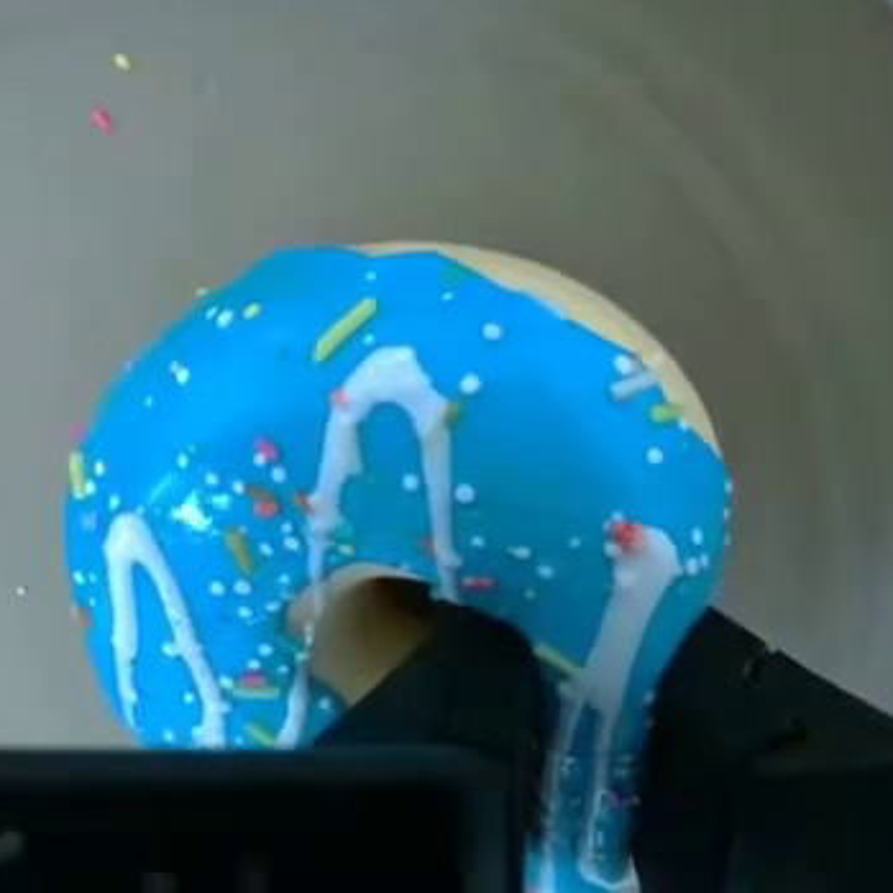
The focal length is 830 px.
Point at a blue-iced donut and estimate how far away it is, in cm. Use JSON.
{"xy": [525, 484], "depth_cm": 7.5}
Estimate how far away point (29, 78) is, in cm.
9.0
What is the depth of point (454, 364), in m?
0.075
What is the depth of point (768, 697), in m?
0.064
